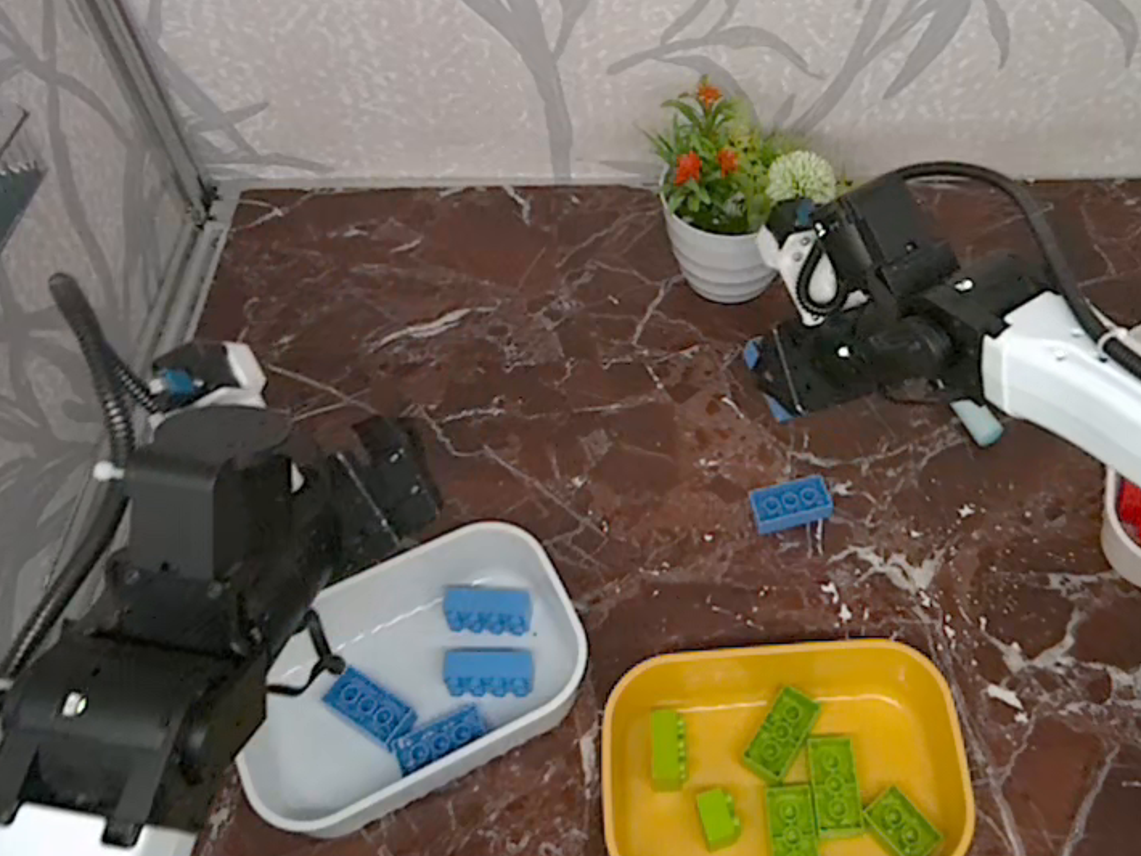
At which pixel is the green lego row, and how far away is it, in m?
(719, 823), 0.806 m
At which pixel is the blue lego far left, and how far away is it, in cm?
(413, 739), 85.7 cm
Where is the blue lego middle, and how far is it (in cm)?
(471, 607), 90.7 cm
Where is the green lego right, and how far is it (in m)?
(777, 744), 0.845 m
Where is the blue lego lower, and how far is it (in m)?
(473, 667), 0.916 m
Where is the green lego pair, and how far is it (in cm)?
(830, 802), 82.1 cm
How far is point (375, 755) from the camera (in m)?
0.86
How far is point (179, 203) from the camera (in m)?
1.24
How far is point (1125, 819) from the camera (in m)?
0.84
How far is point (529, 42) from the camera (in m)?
1.14
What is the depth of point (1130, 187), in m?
1.24
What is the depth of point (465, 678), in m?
0.88
